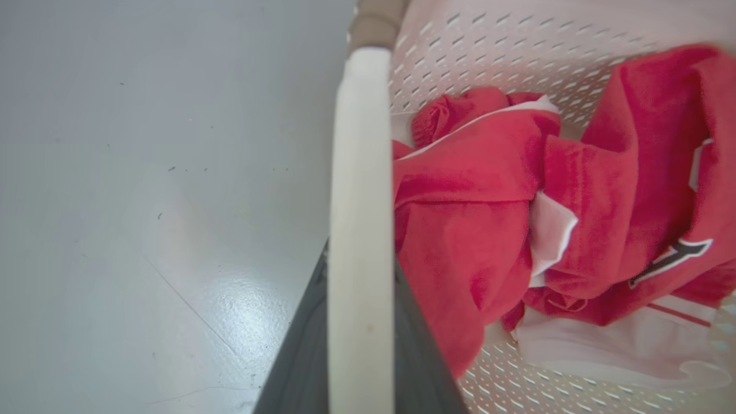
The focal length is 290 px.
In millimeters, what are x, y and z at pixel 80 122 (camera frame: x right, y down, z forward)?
(-176, -51, 162)

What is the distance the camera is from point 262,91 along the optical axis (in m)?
0.185

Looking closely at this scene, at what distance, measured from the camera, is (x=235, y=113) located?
0.182m

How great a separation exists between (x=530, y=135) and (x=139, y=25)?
239 mm

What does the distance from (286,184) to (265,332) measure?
9.8 centimetres

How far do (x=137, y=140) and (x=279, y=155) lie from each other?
8.7 centimetres

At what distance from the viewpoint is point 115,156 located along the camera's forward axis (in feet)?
0.551

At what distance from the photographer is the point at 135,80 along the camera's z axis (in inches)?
6.59

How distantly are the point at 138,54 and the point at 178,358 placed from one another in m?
0.193

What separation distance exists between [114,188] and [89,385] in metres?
0.122

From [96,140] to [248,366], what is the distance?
0.172 meters

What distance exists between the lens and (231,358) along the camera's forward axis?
0.185 meters

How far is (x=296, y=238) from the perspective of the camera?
191 mm

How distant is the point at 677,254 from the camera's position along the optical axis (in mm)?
139

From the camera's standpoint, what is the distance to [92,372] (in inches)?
6.53

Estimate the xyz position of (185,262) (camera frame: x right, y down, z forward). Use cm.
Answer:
(-11.6, 3.5, 17.8)

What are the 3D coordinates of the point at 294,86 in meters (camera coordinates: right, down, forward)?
(-0.050, -0.082, 0.188)

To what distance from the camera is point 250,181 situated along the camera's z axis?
187mm
